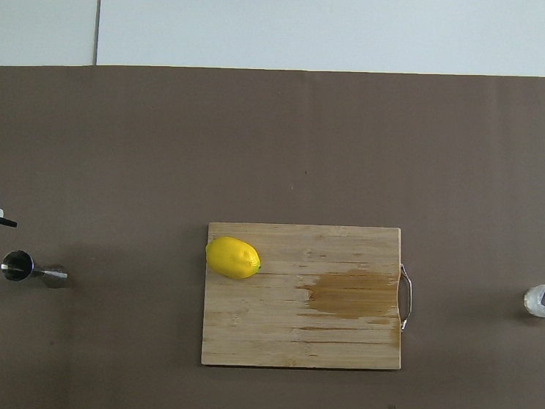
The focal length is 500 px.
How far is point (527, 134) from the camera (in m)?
0.923
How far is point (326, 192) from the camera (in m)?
0.898
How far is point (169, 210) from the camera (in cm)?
89.2
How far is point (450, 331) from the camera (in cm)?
86.5
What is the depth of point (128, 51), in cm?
93.3
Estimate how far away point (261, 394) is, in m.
0.850
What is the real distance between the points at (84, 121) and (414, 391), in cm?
75.7
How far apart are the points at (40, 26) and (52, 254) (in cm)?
43.4
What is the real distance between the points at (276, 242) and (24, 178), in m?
0.464
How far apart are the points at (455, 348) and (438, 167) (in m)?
0.322
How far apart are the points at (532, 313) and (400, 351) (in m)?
0.238
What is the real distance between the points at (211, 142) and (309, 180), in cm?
19.2
